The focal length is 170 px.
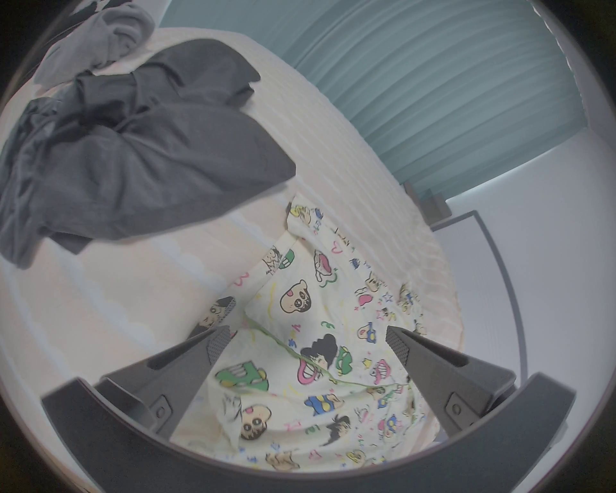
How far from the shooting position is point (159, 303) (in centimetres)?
10.9

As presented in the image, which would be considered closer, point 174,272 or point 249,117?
point 174,272

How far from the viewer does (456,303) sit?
61.6cm

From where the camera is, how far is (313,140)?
0.407m

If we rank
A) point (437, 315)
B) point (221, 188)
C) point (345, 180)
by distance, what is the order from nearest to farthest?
1. point (221, 188)
2. point (345, 180)
3. point (437, 315)

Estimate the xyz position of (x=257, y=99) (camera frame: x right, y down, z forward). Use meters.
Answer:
(-0.122, -0.359, 0.312)

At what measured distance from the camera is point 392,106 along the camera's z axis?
892mm

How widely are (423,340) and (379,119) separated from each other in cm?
145.1

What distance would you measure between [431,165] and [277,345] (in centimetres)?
165.9

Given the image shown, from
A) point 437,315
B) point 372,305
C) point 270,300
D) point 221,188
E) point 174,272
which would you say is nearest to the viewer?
point 174,272

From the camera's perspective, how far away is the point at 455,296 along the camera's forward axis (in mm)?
652

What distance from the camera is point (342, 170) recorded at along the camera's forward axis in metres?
0.448

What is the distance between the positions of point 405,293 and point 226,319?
43.8cm

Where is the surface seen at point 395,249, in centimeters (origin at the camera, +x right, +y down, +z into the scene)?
(28.5, 1.0, 49.7)

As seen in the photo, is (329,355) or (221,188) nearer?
(221,188)

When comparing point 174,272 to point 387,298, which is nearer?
point 174,272

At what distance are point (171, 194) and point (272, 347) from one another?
17.4 centimetres

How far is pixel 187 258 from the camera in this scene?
0.139 metres

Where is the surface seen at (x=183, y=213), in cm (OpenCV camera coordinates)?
(-11.2, -3.0, 12.7)

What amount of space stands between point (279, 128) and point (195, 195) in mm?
293

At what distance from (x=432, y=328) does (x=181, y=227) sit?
28.60 inches

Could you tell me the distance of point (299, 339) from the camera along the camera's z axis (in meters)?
0.181

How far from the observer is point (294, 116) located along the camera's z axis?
0.395 m
